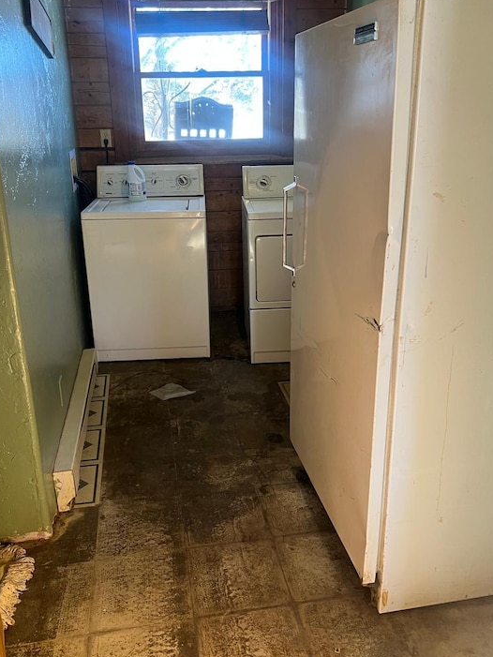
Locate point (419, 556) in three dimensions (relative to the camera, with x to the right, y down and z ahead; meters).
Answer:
(0.46, 0.61, 1.54)

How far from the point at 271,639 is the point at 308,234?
117cm

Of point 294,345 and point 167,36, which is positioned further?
point 167,36

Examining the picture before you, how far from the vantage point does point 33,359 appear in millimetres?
1819

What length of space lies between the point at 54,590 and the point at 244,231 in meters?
2.28

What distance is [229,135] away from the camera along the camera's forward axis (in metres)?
3.67

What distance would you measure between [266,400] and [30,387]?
4.23 feet

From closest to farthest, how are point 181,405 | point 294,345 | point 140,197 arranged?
point 294,345 < point 181,405 < point 140,197

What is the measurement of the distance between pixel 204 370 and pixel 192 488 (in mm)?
1036

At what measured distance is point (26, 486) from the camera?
1804 millimetres

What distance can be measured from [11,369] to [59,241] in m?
1.02

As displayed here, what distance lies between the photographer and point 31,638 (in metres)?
1.52

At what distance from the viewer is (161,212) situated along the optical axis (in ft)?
9.70

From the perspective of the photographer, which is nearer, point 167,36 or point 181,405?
point 181,405

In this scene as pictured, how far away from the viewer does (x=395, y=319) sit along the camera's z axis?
1325 millimetres

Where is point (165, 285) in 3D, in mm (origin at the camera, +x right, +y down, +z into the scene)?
(-436, -233, 3074)

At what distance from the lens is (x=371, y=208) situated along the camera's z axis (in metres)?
1.34

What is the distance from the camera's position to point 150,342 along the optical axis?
3.18m

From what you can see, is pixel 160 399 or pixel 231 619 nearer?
pixel 231 619

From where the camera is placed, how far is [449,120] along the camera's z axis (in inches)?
47.0

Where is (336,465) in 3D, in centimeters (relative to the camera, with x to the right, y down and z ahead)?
(28, 42, 174)

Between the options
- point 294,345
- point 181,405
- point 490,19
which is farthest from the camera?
point 181,405

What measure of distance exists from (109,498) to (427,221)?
150 cm
